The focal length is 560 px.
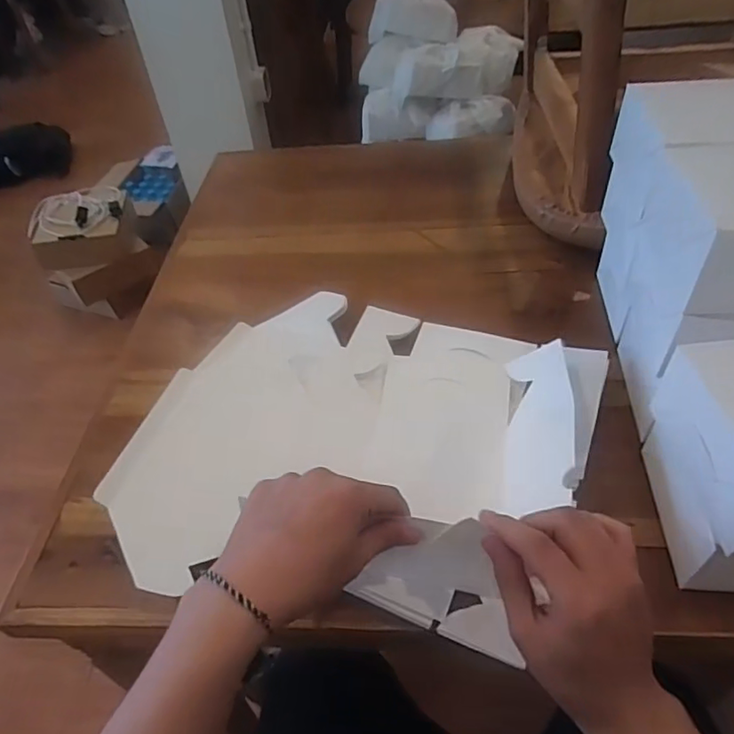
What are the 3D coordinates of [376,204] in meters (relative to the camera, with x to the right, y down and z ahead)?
(0.014, -0.241, 0.837)

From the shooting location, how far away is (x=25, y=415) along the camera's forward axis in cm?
145.8

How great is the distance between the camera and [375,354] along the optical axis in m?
0.583

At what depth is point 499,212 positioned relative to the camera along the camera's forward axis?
785mm

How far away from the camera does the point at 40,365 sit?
151.1 cm

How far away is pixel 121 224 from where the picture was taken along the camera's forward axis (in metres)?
1.699

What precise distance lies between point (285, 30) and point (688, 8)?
1345 mm

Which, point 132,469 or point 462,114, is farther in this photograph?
point 462,114

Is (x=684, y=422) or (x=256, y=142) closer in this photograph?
(x=684, y=422)

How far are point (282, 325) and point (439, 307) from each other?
0.181 metres

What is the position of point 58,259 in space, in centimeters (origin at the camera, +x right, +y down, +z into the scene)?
(-89.5, -31.0, 163.1)

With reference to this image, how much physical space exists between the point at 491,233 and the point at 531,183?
80 mm

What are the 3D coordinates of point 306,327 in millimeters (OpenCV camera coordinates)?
(-66, -43, 613)

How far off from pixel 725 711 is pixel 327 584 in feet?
2.137

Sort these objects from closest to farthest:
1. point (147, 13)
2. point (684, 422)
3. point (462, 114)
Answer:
1. point (684, 422)
2. point (462, 114)
3. point (147, 13)

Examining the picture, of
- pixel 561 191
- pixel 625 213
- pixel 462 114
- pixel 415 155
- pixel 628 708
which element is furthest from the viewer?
pixel 462 114

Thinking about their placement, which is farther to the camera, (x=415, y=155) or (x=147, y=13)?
(x=147, y=13)

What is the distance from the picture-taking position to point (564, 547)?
1.098ft

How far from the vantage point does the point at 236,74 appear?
154.0 centimetres

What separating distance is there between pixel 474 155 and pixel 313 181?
24.9 cm

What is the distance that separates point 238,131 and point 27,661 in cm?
139.9

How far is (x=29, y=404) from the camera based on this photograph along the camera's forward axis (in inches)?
57.87

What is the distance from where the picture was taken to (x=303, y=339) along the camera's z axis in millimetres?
600
